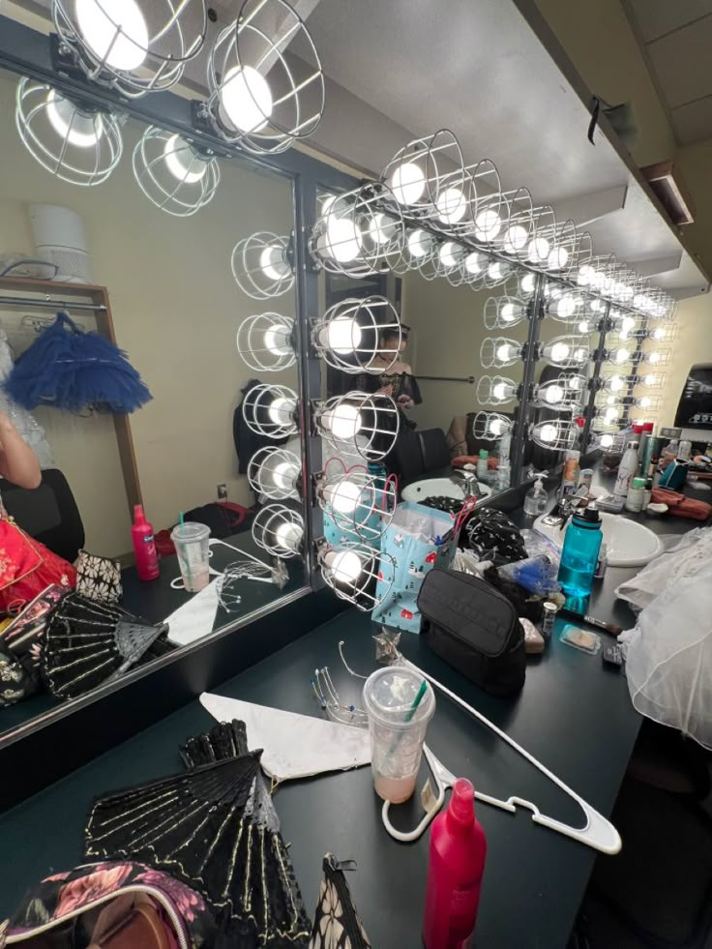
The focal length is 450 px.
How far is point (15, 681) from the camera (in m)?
0.64
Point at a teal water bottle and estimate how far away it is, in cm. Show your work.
Position in the image: (580, 552)
Edge pixels: (573, 596), (588, 508)
Apparent span = sqrt((588 - 573)**2 + (596 - 508)**2) = 89 px
Real span ~ 19.5 cm
Distance from the camera = focal length * real span / apparent span = 450 * 19.5 / 89 = 98.6 cm
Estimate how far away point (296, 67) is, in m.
0.69
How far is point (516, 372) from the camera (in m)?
1.57
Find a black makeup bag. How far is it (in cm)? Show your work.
Position in the image: (474, 630)
Edge pixels: (429, 573), (519, 689)
Apparent span = sqrt((519 - 429)**2 + (689 - 573)**2) = 147 px
Real span ~ 24.2 cm
Distance from the camera = focal length * real span / apparent span = 450 * 24.2 / 147 = 74.1 cm
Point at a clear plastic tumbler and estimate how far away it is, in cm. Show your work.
Position in the image: (397, 729)
Edge pixels: (395, 803), (398, 666)
Apparent span = sqrt((398 - 395)**2 + (803 - 666)**2) = 137 px
Real span ~ 17.6 cm
Distance from the camera = focal length * real span / apparent span = 450 * 17.6 / 137 = 57.8 cm
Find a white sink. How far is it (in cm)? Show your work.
Position in the image: (616, 540)
Edge pixels: (534, 524), (663, 548)
Apparent span = sqrt((663 - 534)**2 + (548 - 524)**2) = 131 px
Real span ~ 37.8 cm
Distance from the camera = focal length * real span / apparent span = 450 * 37.8 / 131 = 129.8 cm
